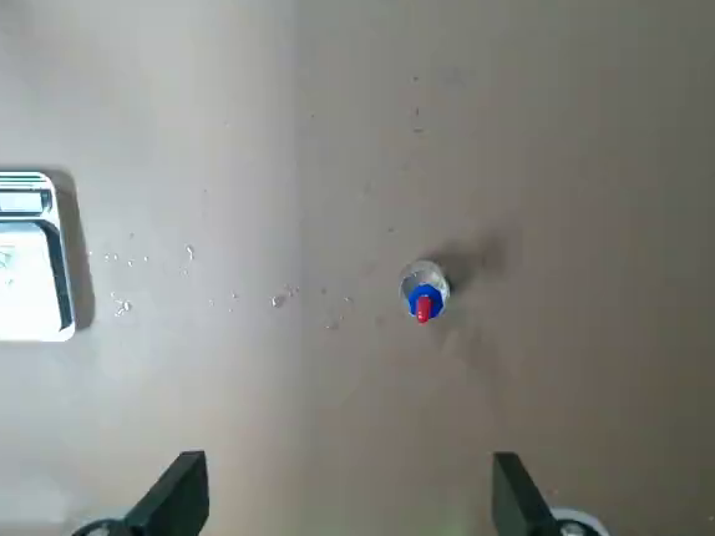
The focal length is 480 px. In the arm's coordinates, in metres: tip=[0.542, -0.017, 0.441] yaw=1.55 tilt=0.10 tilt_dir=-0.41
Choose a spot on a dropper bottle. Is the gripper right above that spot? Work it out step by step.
Dropper bottle: at (425, 296)
Spot straight below the gripper: (387, 260)
Error right in the image ≈ 0.039 m
Error up in the image ≈ -0.019 m
Image right, in the arm's axes = (cos(yaw), sin(yaw)) = (cos(1.55), sin(1.55)) = (0.021, 1.000)
Image up, in the arm's axes = (-sin(yaw), cos(yaw)) = (-1.000, 0.021)
Move = error right × image right + error up × image up = 0.039 × (0.021, 1.000) + (-0.019) × (-1.000, 0.021) = (0.020, 0.039) m
New position = tip + move = (0.542, -0.017) + (0.020, 0.039) = (0.562, 0.022) m
Length of the move = √(0.020² + 0.039²) = 0.044 m
Lined up (within 0.02 m)? 0.044 ≥ 0.02, so no
